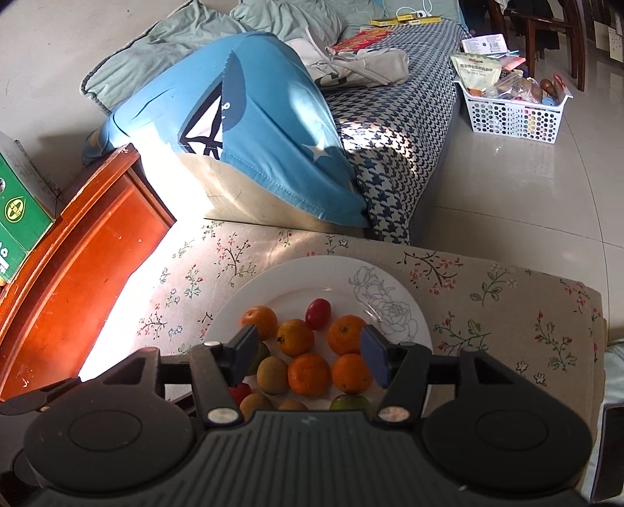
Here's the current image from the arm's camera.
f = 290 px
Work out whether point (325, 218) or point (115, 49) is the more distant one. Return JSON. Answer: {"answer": "point (115, 49)"}
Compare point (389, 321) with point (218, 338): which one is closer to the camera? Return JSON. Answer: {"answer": "point (389, 321)"}
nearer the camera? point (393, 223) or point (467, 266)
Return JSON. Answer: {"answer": "point (467, 266)"}
